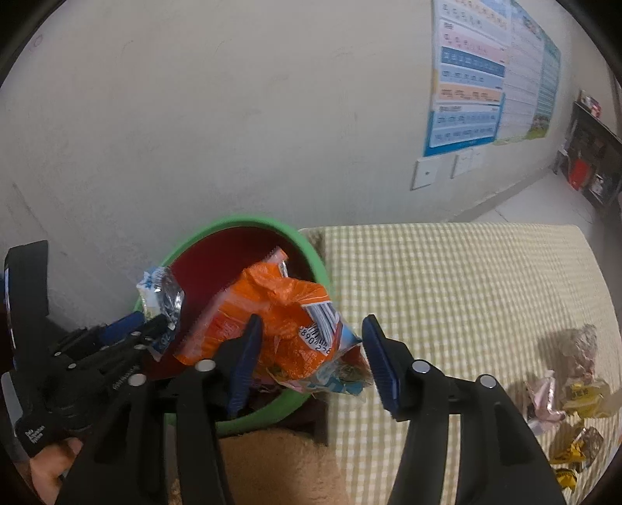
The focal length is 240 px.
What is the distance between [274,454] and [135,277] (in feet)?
1.475

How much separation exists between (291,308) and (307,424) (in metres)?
0.129

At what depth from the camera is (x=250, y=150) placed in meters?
0.339

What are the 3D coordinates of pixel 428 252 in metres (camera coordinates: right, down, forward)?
(0.143, -0.012, 0.266)

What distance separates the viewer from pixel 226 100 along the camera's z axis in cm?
26.1

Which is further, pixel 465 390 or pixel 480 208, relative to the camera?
pixel 480 208

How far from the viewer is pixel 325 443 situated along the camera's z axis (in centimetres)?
16.3

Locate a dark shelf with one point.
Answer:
(590,155)

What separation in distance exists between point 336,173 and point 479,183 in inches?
26.21

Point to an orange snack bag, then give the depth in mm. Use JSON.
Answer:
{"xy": [272, 318], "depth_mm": 128}

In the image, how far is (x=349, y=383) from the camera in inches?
4.92

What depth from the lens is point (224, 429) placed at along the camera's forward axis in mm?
148

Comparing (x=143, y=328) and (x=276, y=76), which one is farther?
(x=276, y=76)

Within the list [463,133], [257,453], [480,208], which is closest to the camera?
[257,453]

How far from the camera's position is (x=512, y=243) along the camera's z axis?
25.6 centimetres

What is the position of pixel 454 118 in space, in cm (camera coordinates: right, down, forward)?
(35.9, -36.0, 43.7)

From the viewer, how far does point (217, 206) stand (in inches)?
15.17

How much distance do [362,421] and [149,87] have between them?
1.459 feet

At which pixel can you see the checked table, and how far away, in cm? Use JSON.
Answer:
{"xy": [447, 291], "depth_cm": 23.3}

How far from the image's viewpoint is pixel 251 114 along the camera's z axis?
0.293 meters
